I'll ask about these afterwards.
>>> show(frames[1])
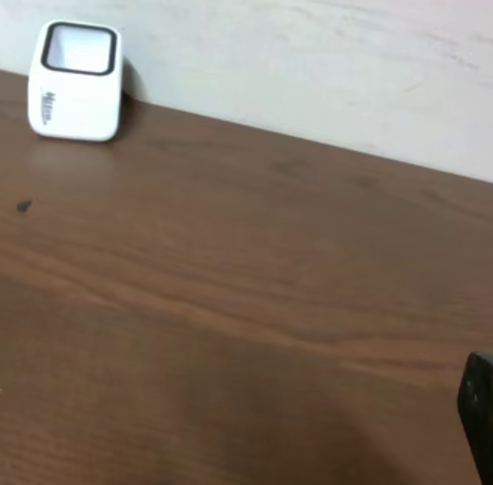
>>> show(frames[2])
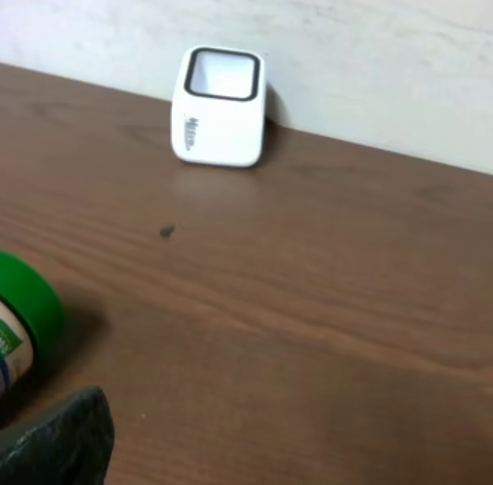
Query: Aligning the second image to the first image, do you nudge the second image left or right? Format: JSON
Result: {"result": "left"}
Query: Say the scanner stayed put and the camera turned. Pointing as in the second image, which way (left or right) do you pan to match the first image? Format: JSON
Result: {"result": "right"}
